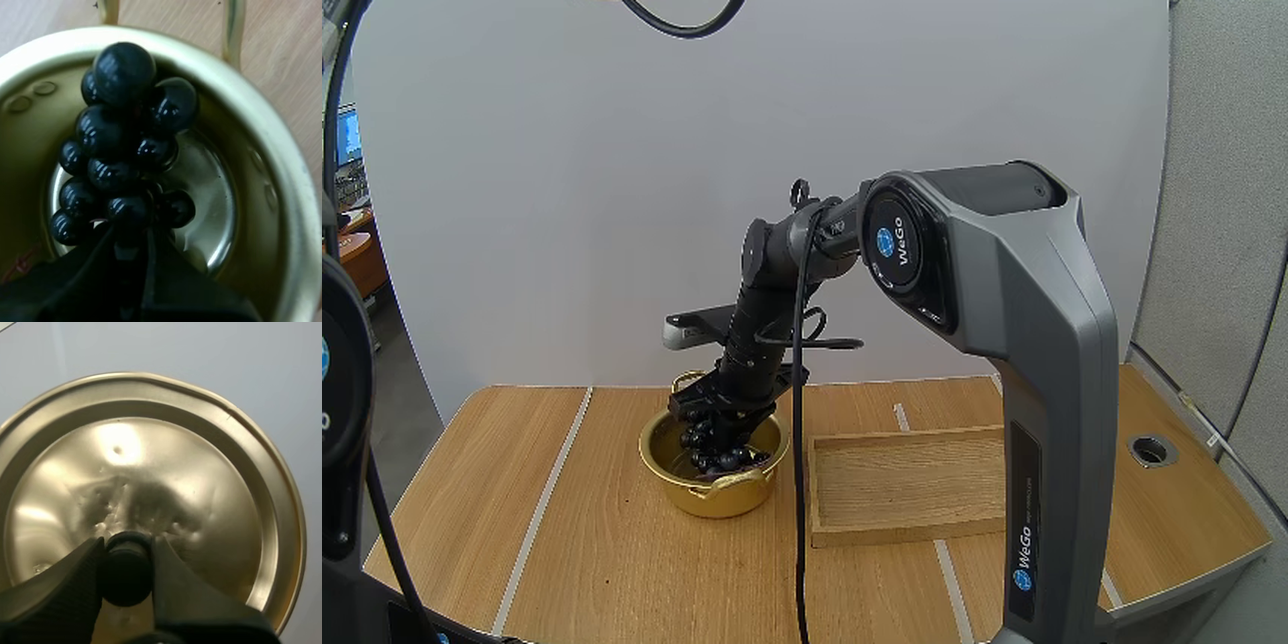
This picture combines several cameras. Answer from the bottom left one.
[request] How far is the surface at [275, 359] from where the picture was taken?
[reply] 30.8 cm
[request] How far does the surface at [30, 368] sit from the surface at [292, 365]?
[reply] 30.4 cm
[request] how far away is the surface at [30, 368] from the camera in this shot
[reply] 28.7 cm
